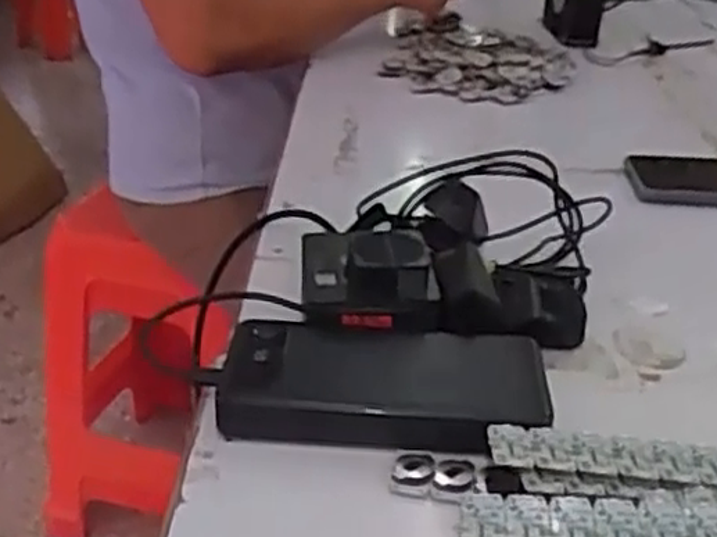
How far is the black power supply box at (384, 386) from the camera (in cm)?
44.4
